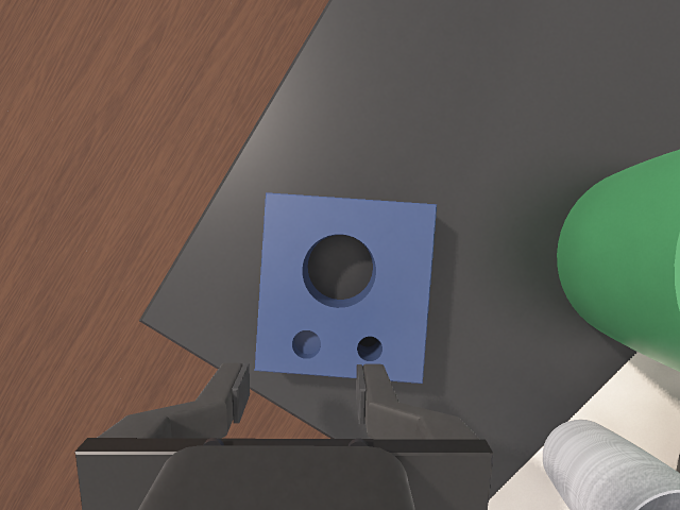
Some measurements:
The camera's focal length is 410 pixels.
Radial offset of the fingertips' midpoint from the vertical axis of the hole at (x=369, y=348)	2.7 cm
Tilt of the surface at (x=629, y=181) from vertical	3 deg
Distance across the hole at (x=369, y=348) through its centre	1.1 cm
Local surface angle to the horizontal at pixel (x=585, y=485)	88 deg
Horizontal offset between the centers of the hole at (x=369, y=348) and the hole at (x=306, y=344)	2.9 cm
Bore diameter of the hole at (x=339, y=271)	3.3 cm
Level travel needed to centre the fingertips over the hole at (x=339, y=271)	4.0 cm
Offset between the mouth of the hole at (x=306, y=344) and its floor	0.8 cm
